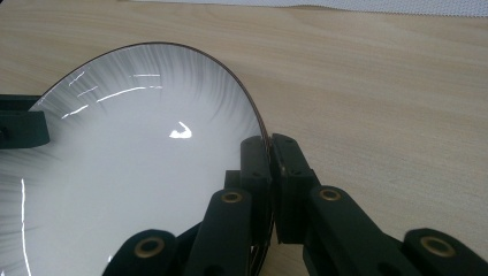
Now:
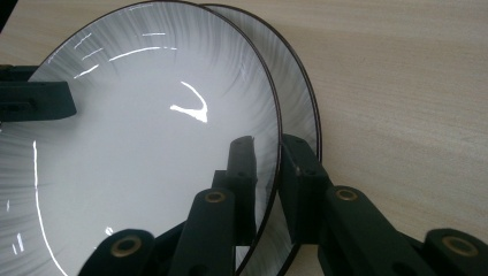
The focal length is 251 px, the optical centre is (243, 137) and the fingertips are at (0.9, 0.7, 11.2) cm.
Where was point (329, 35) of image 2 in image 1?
[286, 86]
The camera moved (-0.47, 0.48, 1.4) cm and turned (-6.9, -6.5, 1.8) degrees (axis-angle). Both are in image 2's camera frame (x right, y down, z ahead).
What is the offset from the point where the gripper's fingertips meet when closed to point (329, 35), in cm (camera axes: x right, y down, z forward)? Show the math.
Match in image 1: (286, 86)
Lens distortion: small
Corrected for the turn = (286, 86) rotated by (6.9, 6.5, -1.8) degrees = (316, 50)
Disparity in y = 50 - 35 = 15 px
Pixels from centre = 50 - 137 = -87 px
Depth = (focal length * move down - pixels from centre * move ahead) / disparity = (251 * 0.48 - (-87) * 1.4) / 15 = (120.48 - (-121.8)) / 15 = 242.28 / 15 = 16.2 cm
Right of the camera = (x - centre x) * depth / focal length = (329 - 243) * 16.2 / 251 = 5.6 cm
Down from the camera = (y - centre y) * depth / focal length = (35 - 137) * 16.2 / 251 = -6.6 cm
Offset = (right, down, depth) - fingertips = (5.6, -6.6, 16.2) - (0.9, 0.7, 11.2) = (4.7, -7.3, 5.0) cm
Between the fingers? no
